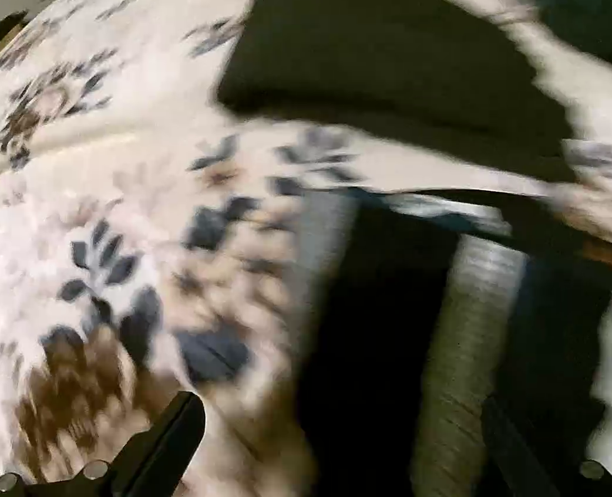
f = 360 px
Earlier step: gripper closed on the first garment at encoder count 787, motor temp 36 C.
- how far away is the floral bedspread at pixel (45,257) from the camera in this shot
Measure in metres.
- Depth: 0.24 meters.
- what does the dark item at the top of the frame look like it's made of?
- It looks like it's made of fabric.
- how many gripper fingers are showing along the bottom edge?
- two
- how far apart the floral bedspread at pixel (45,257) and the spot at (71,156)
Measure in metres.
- Roughly 0.10 meters in a straight line.
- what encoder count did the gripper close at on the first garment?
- It closed at encoder count 787.
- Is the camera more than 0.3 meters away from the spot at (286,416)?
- no
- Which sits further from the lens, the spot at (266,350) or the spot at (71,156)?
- The spot at (71,156), it's more distant.
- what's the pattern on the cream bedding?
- flowers and leaves
